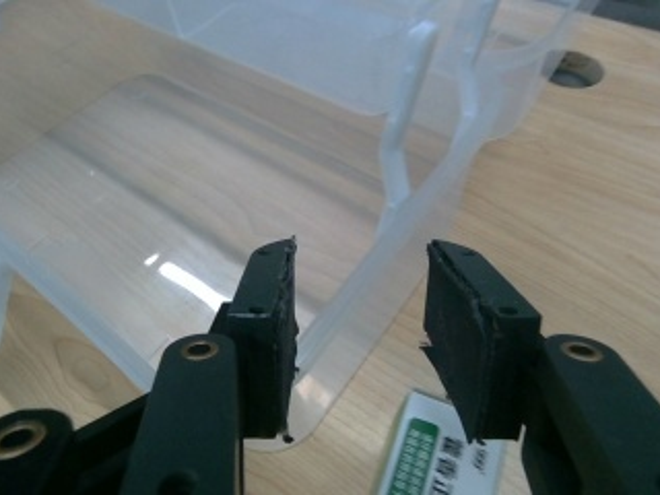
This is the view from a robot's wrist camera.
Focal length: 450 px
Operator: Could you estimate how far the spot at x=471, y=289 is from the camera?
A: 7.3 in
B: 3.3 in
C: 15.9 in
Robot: B
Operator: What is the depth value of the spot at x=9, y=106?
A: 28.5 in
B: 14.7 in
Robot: B
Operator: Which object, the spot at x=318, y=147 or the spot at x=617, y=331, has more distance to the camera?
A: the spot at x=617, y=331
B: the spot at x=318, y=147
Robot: B
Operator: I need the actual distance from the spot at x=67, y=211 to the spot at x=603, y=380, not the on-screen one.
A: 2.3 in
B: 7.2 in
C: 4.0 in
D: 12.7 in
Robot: D
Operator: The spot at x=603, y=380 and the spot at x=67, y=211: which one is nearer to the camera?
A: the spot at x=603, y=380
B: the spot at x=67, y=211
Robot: A
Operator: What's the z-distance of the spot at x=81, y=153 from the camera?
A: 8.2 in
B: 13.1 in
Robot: B
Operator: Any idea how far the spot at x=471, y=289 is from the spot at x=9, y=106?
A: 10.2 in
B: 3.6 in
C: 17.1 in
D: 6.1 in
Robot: C
